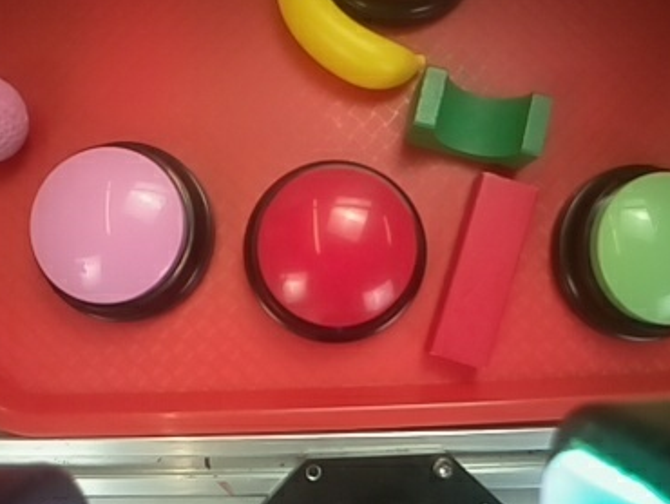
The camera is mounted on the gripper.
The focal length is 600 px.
what is distance of the banana at pixel (337, 26) to the camera
(in centimeters)
Answer:
Approx. 29 cm
What is the true 3D distance from the green button at pixel (660, 245) to the banana at pixel (337, 26)? (in centimeters)
Answer:
Approx. 18 cm
Find the distance between the red bar at pixel (484, 265) and the camera. (in centimeters)
Answer:
Approx. 29 cm
Estimate the distance from the camera to the green button at pixel (660, 245). (in centimeters)
Answer:
Approx. 27 cm
